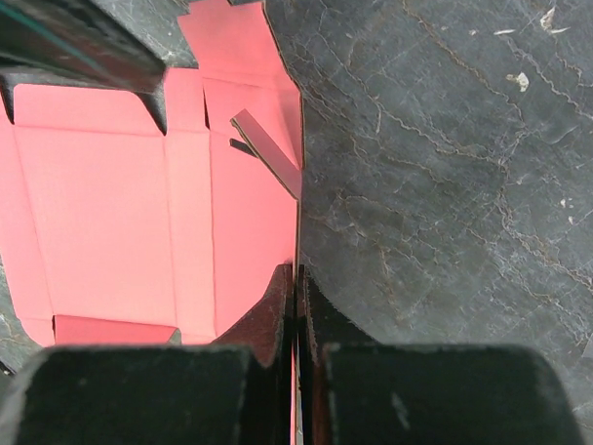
Q: Would you say the point at (100, 117) lies more than 25 cm from where the camera is?
A: Yes
B: No
A: B
Q: Would you say the point at (300, 316) lies more than 20 cm from where the camera is?
A: Yes
B: No
A: B
Q: Would you say the point at (384, 195) lies more than 48 cm from where the camera is?
A: No
B: Yes
A: A
Q: Would you say the point at (562, 103) lies more than 30 cm from where the camera is?
A: No
B: Yes
A: A
